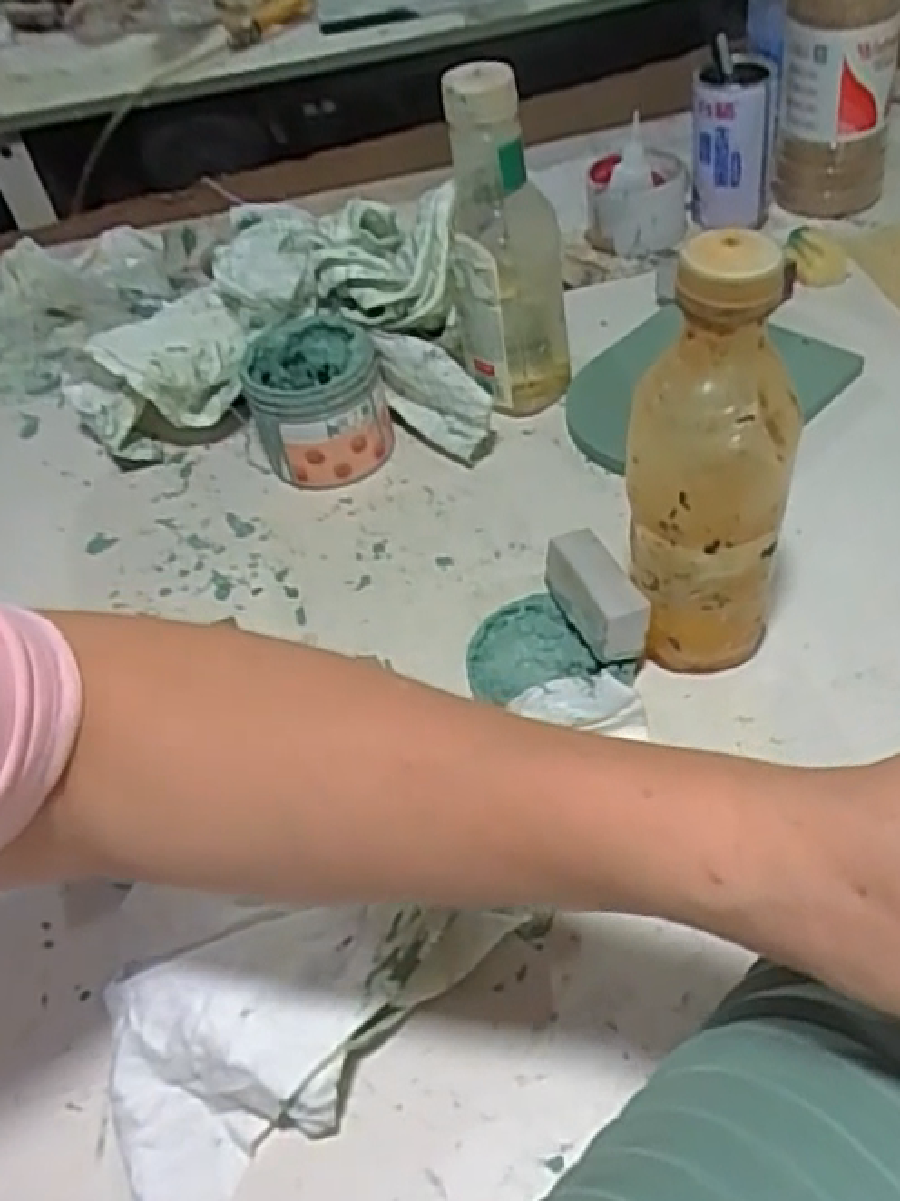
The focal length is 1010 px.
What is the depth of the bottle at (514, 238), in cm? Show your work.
Opposite edges: (491, 60), (519, 417)
Physical size ≈ 21.5 cm
Size in the image = sqrt((519 - 491)^2 + (417 - 60)^2) = 358 px
Distance from the camera = focal length * physical size / size in the image = 1010 * 21.5 / 358 = 60.7 cm
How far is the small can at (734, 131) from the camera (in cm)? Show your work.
Opposite edges: (722, 33), (711, 230)
Physical size ≈ 14.9 cm
Size in the image = sqrt((722 - 711)^2 + (230 - 33)^2) = 197 px
Distance from the camera = focal length * physical size / size in the image = 1010 * 14.9 / 197 = 76.4 cm
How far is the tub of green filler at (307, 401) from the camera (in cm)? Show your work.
Opposite edges: (316, 314), (316, 489)
Physical size ≈ 10.9 cm
Size in the image = 489 - 314 = 175 px
Distance from the camera = focal length * physical size / size in the image = 1010 * 10.9 / 175 = 62.9 cm
